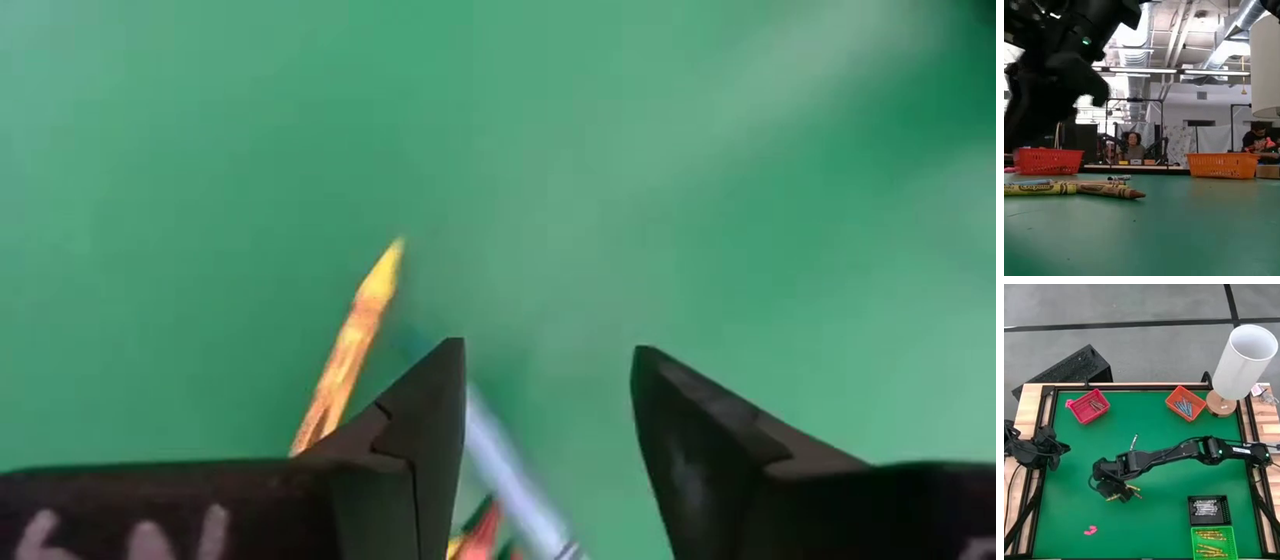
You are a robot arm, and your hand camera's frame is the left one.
In the camera on the hand, the pale blue crayon near (507, 457) is how much up or down from the gripper center line, in cm? Roughly is fine.

7cm down

What left-right shift would put the TCP in line with the pale blue crayon near (507, 457), in cm? Roughly is fine.

1cm to the left

From this vantage point, how far off is the pale blue crayon near (507, 457), in cm? Roughly is fine.

~19cm

